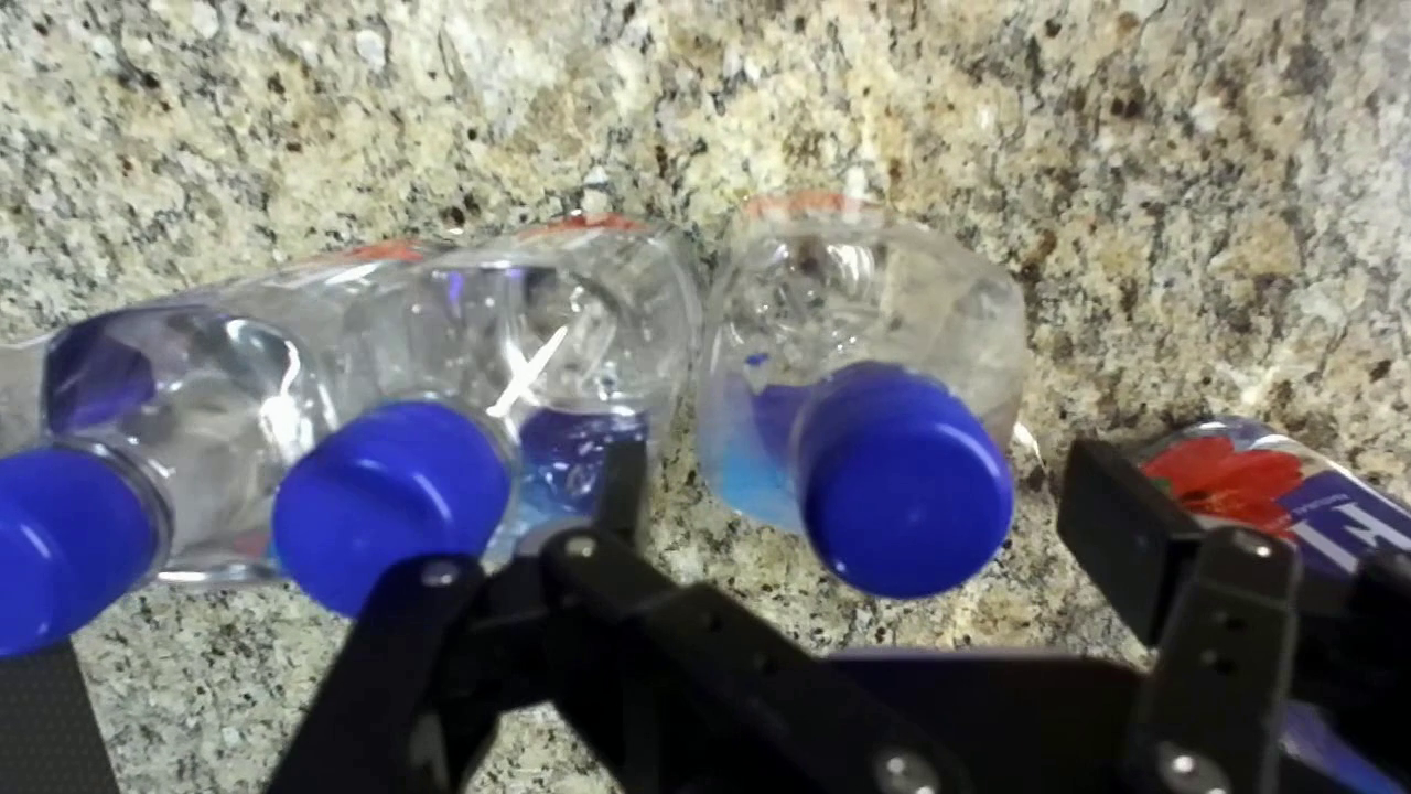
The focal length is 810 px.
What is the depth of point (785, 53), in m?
0.262
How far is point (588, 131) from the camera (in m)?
0.272
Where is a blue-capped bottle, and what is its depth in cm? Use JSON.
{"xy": [904, 483], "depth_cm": 11.1}
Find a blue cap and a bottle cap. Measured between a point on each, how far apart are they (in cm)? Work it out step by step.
Blue cap: pixel (394, 494), depth ~ 12.3 cm
Bottle cap: pixel (75, 525), depth ~ 12.2 cm
Offset in the image plane ~ 4.8 cm
Depth offset = 12.3 - 12.2 = 0.1 cm
Total distance = sqrt(offset in the image plane**2 + depth offset**2) = sqrt(4.8**2 + 0.1**2) = 4.8 cm
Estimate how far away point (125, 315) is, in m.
0.156
